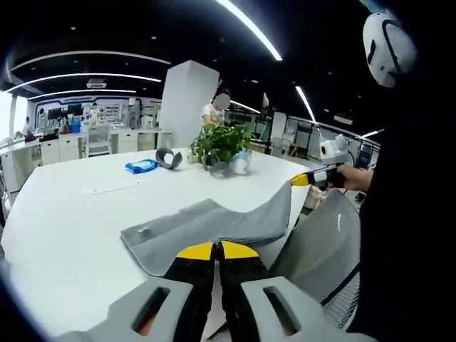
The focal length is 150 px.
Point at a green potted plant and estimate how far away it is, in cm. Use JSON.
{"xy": [217, 142], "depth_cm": 86.9}
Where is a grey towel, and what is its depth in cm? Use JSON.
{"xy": [155, 241], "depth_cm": 29.5}
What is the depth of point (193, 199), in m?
0.543
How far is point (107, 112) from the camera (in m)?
4.524
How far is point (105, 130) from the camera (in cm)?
202.9
